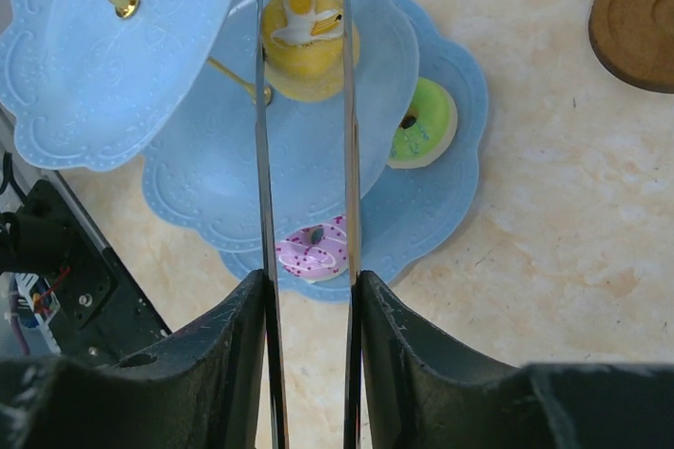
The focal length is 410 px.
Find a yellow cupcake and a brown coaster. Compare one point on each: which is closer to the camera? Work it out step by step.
Yellow cupcake: pixel (301, 24), depth: about 15.2 cm
Brown coaster: pixel (658, 30), depth: about 26.5 cm
Comparison: 15.2 < 26.5
Closer to the camera: yellow cupcake
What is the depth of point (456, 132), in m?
0.30
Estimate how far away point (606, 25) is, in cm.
27.7
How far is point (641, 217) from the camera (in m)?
0.26
